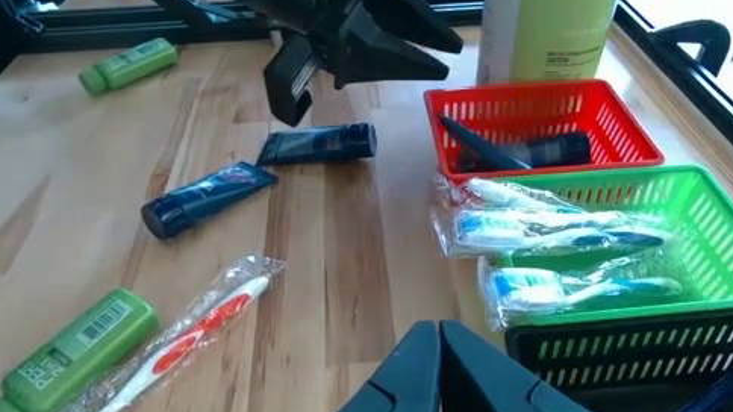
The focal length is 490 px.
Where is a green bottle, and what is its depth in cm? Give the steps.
Pixel: (117, 323)
Edges: (46, 344), (82, 389)
Size in the image = sqrt((82 - 46)^2 + (389 - 344)^2) = 58 px
Real size: about 3.3 cm
Depth = focal length * real size / size in the image = 490 * 3.3 / 58 = 27.9 cm
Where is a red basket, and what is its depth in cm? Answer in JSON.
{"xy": [517, 111], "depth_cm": 41.0}
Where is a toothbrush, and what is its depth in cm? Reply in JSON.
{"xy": [214, 320], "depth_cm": 30.9}
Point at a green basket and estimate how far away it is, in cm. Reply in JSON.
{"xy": [726, 265], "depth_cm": 29.6}
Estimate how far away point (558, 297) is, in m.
0.237
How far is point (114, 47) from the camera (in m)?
0.574
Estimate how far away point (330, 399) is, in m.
0.278
